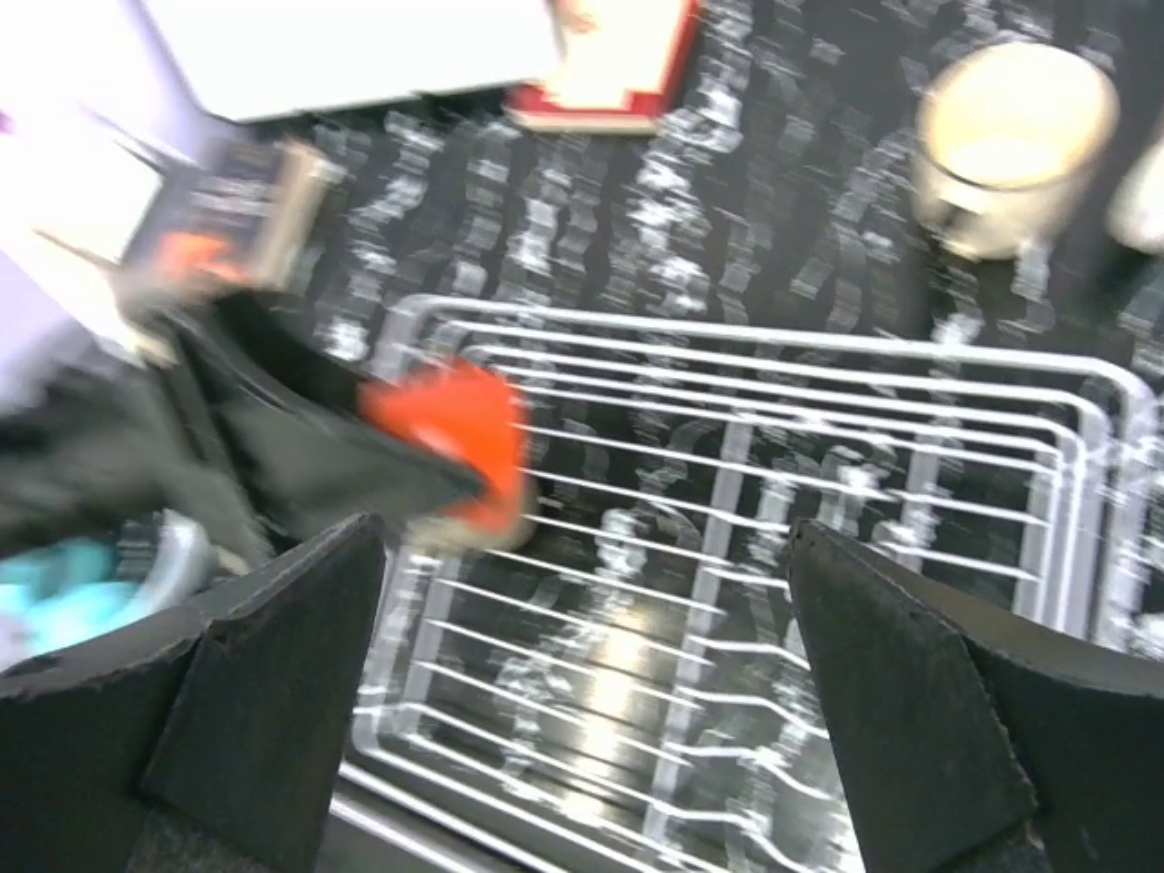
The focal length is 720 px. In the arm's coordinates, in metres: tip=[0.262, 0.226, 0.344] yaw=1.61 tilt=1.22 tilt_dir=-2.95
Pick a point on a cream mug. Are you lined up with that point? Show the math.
Cream mug: pixel (1015, 122)
Where the gripper would land if lowered vertically: (800, 627)
Offset right in the picture ≈ 0.153 m
Offset up in the picture ≈ 0.258 m
Picture right, in the arm's axes = (cos(yaw), sin(yaw)) = (cos(1.61), sin(1.61)) = (-0.039, 0.999)
Picture up, in the arm's axes = (-sin(yaw), cos(yaw)) = (-0.999, -0.039)
Move = offset right × picture right + offset up × picture up = 0.153 × (-0.039, 0.999) + 0.258 × (-0.999, -0.039) = (-0.264, 0.143) m
New position = tip + move = (0.262, 0.226) + (-0.264, 0.143) = (-0.002, 0.369) m
Length of the move = √((-0.264)² + 0.143²) = 0.300 m
Lined up (within 0.02 m)? 0.300 ≥ 0.02, so no
